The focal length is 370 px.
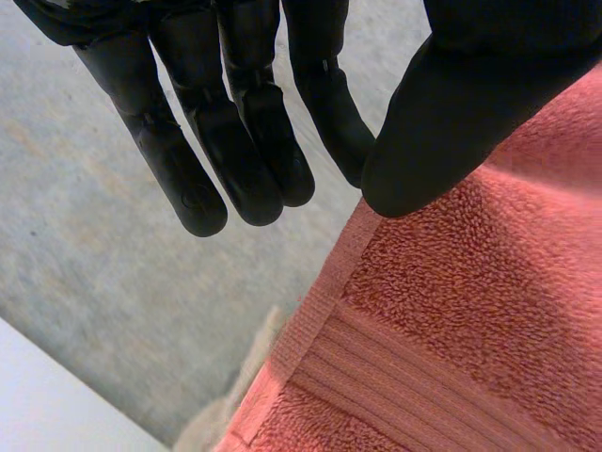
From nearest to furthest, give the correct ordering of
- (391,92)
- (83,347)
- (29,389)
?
1. (29,389)
2. (83,347)
3. (391,92)

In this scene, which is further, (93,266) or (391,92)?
(391,92)

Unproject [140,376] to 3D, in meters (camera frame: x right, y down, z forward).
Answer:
(-0.272, 0.247, 0.617)

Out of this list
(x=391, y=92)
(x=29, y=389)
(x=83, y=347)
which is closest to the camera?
(x=29, y=389)

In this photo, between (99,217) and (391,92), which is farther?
(391,92)

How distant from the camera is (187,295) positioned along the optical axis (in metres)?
0.633

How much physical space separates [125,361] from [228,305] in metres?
0.189

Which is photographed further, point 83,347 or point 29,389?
point 83,347

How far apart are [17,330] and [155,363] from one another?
8.42 inches

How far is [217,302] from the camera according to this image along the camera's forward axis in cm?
64.6

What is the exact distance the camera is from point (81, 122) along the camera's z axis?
0.592 meters

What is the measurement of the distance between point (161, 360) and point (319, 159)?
0.449 m

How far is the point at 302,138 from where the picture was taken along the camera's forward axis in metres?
0.679

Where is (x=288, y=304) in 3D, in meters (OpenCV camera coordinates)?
(-0.025, 0.138, 0.677)

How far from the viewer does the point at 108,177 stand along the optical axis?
0.602 metres

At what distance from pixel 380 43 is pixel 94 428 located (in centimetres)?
81.4

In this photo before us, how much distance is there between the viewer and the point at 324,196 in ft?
2.263

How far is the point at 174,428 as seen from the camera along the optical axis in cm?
63.1

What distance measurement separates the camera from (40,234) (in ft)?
1.902

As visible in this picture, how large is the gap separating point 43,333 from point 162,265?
20.8 centimetres

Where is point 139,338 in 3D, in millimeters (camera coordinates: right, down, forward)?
(-272, 183, 616)

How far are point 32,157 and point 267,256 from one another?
40.7cm

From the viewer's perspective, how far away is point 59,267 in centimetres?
58.7
